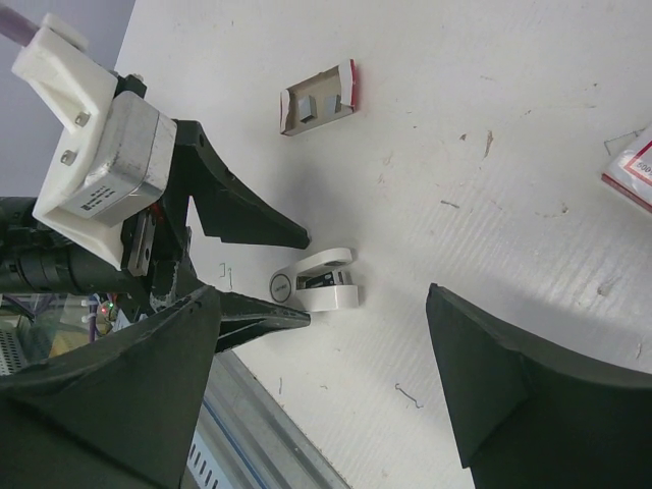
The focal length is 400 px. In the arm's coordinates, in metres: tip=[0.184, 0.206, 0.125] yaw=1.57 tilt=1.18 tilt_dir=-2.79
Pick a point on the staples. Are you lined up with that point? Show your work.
Staples: at (318, 99)
Spot straight below the gripper: (445, 302)
Gap right in the image ≈ -0.097 m
Gap up in the image ≈ 0.164 m
Image right, in the arm's axes = (cos(yaw), sin(yaw)) = (cos(1.57), sin(1.57)) = (0.001, 1.000)
Image up, in the arm's axes = (-sin(yaw), cos(yaw)) = (-1.000, 0.001)
Move = gap right * image right + gap up * image up = -0.097 * (0.001, 1.000) + 0.164 * (-1.000, 0.001) = (-0.164, -0.097) m
Target = tip + move = (0.184, 0.206) + (-0.164, -0.097) = (0.020, 0.109) m
Distance to move = sqrt((-0.164)^2 + (-0.097)^2) = 0.191 m
Lined up (within 0.02 m)? 0.191 >= 0.02, so no
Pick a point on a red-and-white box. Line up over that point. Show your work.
Red-and-white box: at (632, 163)
Spot straight below the gripper: (445, 302)
Gap right in the image ≈ 0.095 m
Gap up in the image ≈ 0.059 m
Image right, in the arm's axes = (cos(yaw), sin(yaw)) = (cos(1.57), sin(1.57)) = (0.001, 1.000)
Image up, in the arm's axes = (-sin(yaw), cos(yaw)) = (-1.000, 0.001)
Move = gap right * image right + gap up * image up = 0.095 * (0.001, 1.000) + 0.059 * (-1.000, 0.001) = (-0.059, 0.095) m
Target = tip + move = (0.184, 0.206) + (-0.059, 0.095) = (0.125, 0.301) m
Distance to move = sqrt((-0.059)^2 + 0.095^2) = 0.112 m
Already lined up (within 0.02 m)? 0.112 >= 0.02, so no
